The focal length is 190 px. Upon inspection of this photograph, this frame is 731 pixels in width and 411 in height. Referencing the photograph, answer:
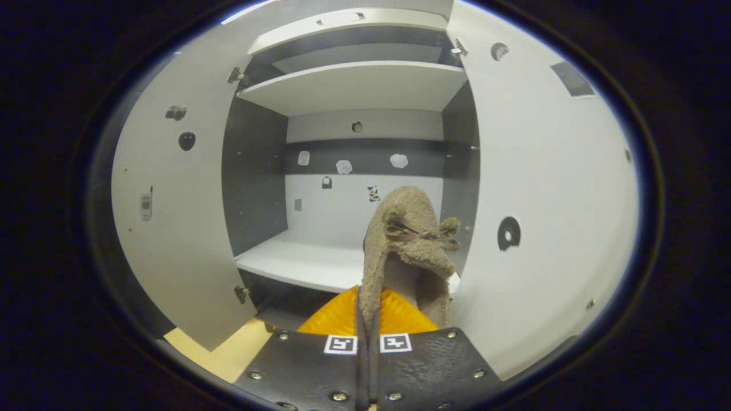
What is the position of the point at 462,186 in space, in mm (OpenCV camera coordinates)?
(202, -54, 347)

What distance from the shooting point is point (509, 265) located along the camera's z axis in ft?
0.500

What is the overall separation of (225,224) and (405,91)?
540 mm

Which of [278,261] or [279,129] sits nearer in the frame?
[278,261]

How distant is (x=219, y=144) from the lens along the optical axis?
266 mm

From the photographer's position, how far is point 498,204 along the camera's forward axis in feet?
0.626

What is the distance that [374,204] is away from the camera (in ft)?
1.794

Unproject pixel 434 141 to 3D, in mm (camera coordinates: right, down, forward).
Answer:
(197, -221, 473)

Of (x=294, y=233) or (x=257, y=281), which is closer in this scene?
(x=257, y=281)

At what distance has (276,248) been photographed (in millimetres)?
443

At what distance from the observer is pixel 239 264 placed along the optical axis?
1.117ft

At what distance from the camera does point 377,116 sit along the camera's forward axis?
18.87 inches

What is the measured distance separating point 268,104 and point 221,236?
0.410 metres

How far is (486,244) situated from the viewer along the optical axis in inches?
8.46

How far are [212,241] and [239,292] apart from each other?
0.570 feet

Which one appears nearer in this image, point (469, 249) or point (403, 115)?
point (469, 249)

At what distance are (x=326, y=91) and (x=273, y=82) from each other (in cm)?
13.4
